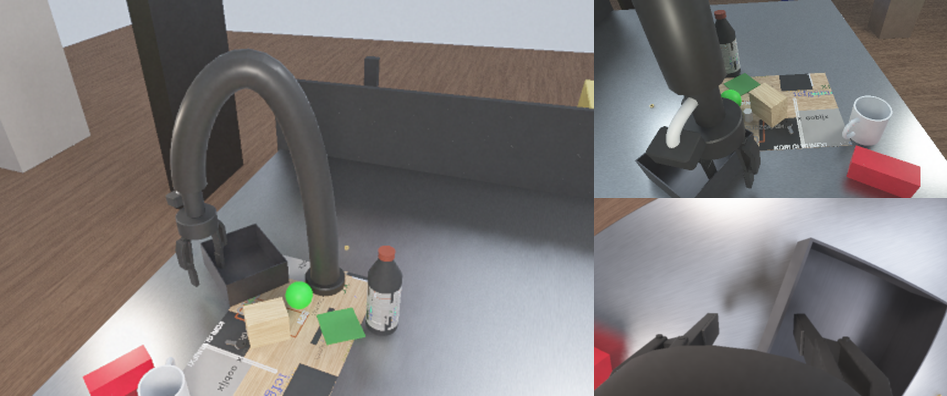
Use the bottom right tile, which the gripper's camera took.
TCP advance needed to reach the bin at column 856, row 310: 2.5cm
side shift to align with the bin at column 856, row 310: Right by 10.0cm
